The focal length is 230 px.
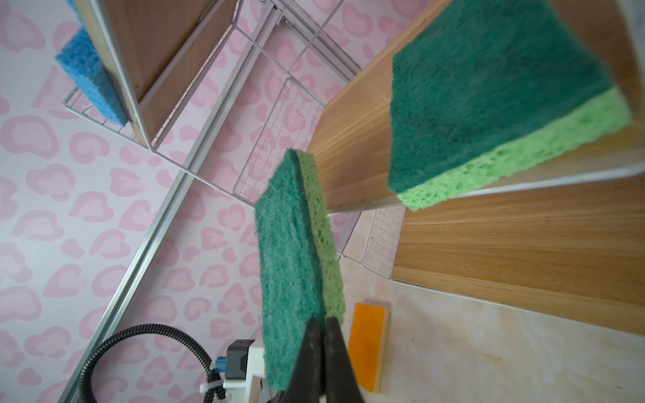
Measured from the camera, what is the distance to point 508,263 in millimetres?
275

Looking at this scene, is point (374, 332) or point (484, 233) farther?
point (374, 332)

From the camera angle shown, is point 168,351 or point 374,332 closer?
point 374,332

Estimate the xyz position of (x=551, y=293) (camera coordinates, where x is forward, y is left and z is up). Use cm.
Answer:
(23.5, -24.1, -8.9)

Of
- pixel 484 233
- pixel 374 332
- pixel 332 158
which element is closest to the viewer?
pixel 332 158

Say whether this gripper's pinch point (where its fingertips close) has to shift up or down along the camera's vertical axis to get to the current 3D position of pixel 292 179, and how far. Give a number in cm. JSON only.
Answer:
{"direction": "up", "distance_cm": 6.2}

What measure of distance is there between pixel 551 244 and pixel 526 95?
10.68 inches

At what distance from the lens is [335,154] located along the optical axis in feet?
0.784

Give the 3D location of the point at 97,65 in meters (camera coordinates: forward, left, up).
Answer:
(0.122, 0.121, 0.070)

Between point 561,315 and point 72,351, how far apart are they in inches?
31.57

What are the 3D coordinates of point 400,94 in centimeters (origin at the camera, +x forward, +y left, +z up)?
(13.5, -4.8, 6.1)

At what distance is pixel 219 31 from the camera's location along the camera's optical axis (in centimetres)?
26.7

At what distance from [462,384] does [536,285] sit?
5.54 inches

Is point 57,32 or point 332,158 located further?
point 57,32

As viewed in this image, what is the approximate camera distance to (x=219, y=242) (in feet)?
1.783

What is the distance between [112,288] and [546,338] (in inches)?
28.08

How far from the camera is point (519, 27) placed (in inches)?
3.33

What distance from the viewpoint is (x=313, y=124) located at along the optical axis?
59.1cm

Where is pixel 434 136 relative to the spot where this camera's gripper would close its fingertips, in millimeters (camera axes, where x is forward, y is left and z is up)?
(4, -51, 78)

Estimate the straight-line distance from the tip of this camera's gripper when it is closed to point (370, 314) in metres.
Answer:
0.351

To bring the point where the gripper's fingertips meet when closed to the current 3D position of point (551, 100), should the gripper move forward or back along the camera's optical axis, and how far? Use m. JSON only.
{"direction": "back", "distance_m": 0.027}

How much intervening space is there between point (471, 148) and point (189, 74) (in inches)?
10.96

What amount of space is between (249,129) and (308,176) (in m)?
0.465

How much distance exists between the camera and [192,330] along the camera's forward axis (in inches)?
21.53

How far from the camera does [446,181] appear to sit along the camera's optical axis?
0.310ft

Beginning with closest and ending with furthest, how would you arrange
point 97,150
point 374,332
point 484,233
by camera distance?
point 484,233 < point 374,332 < point 97,150

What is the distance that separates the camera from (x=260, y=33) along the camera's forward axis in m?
0.484
